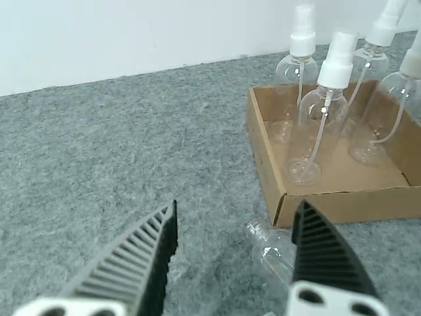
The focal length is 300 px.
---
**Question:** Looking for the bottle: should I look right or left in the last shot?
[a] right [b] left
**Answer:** a

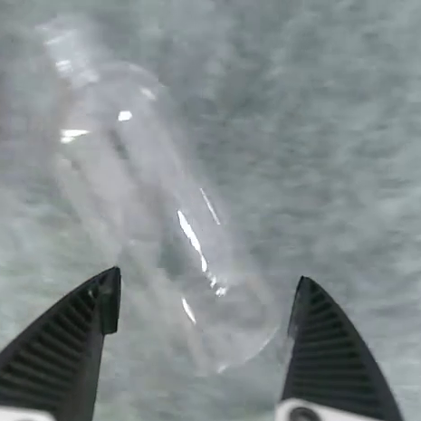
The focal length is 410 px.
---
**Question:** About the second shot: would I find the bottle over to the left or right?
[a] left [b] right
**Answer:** a

